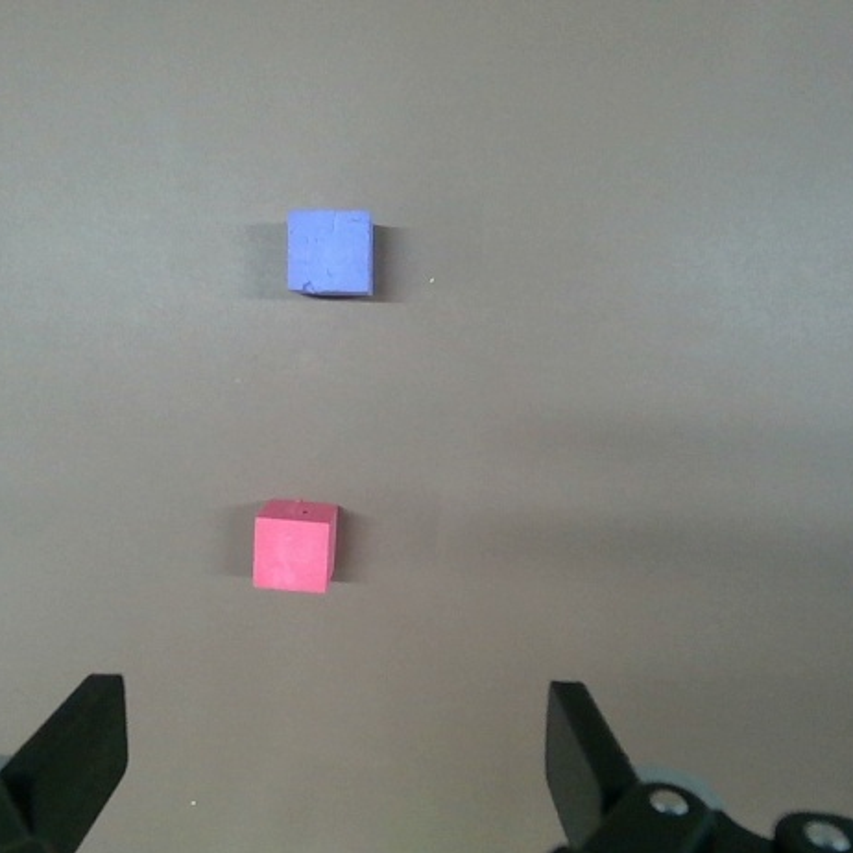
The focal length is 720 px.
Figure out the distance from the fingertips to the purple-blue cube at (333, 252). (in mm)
426 millimetres.
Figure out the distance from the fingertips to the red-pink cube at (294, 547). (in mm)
414 millimetres.
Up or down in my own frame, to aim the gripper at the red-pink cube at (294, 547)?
Down.
